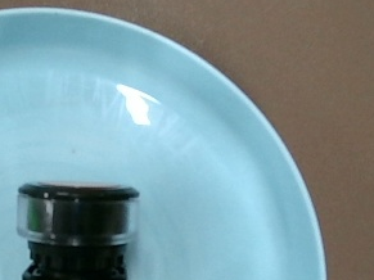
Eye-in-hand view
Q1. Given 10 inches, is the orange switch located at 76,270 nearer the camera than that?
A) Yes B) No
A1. A) Yes

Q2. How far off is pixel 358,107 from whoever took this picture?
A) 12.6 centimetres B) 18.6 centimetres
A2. B) 18.6 centimetres

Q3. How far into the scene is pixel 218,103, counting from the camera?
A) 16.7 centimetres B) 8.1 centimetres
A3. A) 16.7 centimetres

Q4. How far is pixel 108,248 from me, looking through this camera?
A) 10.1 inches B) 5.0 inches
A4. B) 5.0 inches

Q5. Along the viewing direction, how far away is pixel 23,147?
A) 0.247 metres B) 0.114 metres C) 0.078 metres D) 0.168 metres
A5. D) 0.168 metres

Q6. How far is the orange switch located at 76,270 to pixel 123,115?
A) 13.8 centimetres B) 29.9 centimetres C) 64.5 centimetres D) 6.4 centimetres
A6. D) 6.4 centimetres

